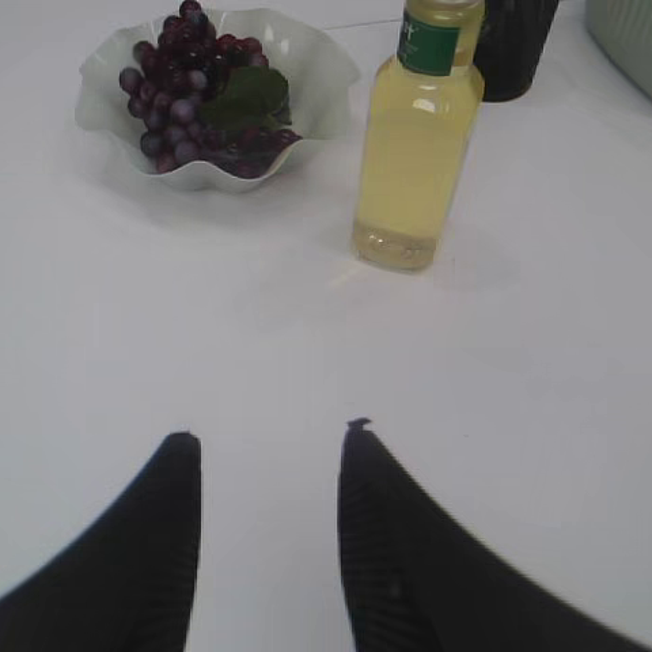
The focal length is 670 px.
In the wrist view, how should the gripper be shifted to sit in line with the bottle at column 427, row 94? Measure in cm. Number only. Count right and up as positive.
(8.7, 4.9)
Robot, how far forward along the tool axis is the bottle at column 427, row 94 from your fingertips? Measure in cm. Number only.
27.5
